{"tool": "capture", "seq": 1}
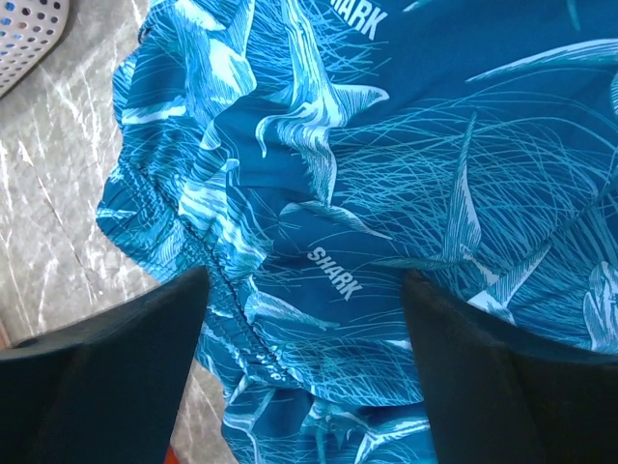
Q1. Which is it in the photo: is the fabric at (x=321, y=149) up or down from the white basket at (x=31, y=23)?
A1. Down

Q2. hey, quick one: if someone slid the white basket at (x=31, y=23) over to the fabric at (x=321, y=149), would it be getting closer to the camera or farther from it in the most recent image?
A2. Closer

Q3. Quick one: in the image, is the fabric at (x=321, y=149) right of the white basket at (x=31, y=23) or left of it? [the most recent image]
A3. Right

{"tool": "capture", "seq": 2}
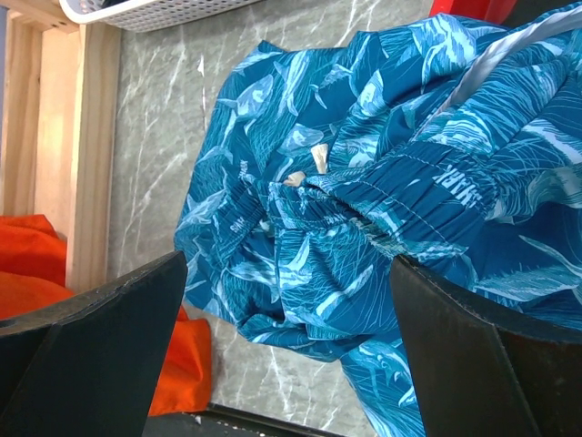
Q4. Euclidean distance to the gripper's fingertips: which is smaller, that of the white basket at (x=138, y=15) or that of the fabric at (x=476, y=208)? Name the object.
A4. The fabric

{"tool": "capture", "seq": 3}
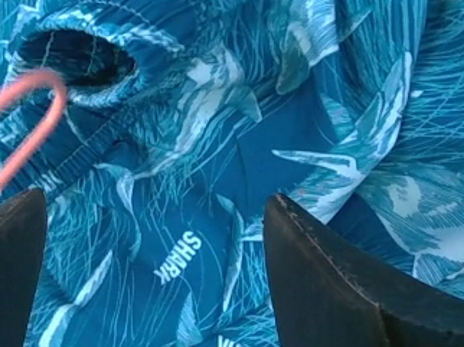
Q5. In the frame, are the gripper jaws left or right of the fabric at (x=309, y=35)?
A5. Left

